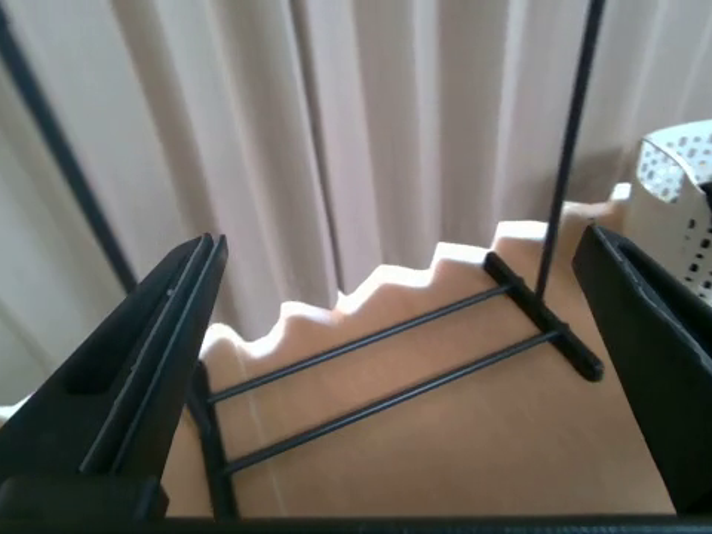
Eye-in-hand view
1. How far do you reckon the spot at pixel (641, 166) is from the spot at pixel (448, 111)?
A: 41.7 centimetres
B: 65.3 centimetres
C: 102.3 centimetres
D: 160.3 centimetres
A
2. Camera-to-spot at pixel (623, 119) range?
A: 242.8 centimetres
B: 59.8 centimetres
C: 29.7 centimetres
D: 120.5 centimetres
D
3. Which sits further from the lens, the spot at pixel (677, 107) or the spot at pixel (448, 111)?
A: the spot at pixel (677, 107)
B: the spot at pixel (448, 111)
A
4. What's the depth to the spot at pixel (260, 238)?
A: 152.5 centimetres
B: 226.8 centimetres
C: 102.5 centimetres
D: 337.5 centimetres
C
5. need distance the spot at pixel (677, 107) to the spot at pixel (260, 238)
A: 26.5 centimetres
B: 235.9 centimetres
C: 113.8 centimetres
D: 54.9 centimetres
C
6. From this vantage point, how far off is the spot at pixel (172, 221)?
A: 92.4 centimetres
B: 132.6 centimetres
A
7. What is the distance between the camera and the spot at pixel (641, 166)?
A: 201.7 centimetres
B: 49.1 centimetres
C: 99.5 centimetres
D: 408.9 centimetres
C
